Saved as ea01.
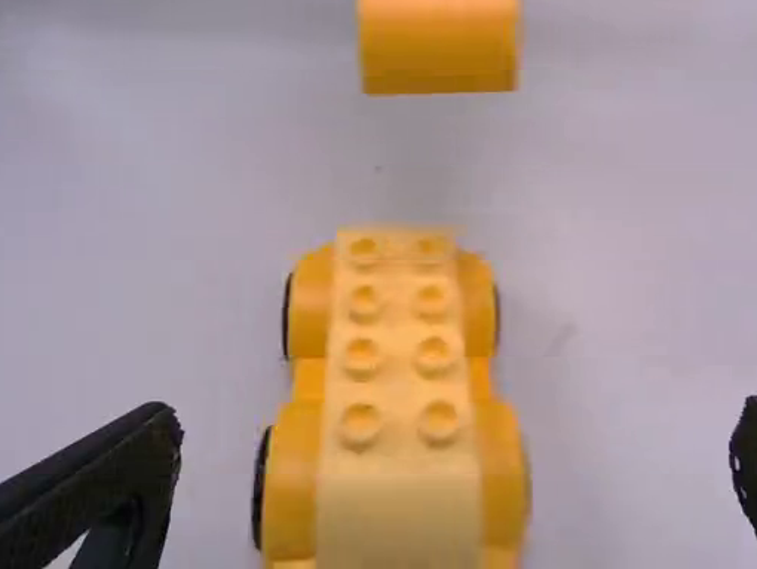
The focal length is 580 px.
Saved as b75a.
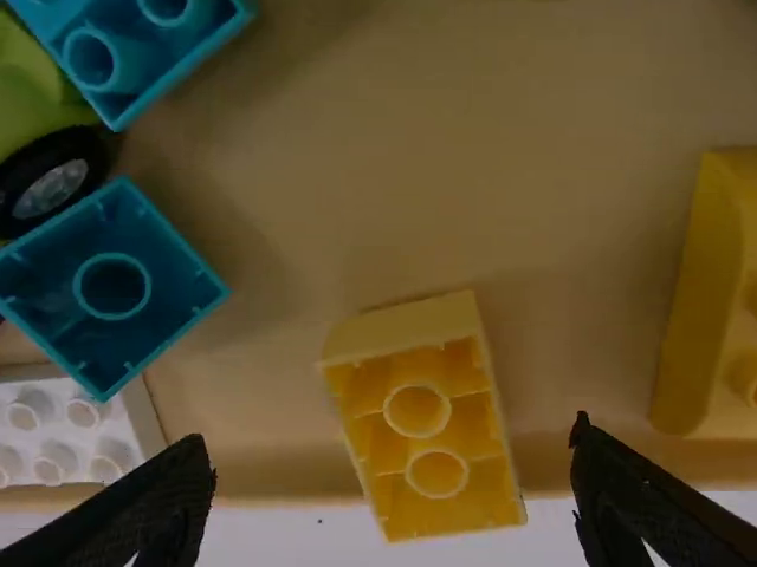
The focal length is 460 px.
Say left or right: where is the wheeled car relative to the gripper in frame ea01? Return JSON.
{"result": "left"}

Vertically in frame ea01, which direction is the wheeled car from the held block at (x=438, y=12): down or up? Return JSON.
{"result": "down"}

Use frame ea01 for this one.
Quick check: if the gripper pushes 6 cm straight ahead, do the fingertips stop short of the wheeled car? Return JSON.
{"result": false}

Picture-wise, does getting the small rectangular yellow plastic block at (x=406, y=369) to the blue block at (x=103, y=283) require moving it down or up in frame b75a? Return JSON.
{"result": "up"}

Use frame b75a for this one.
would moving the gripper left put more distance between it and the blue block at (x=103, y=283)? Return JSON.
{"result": false}

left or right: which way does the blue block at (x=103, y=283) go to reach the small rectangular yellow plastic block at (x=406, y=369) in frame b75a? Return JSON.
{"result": "right"}

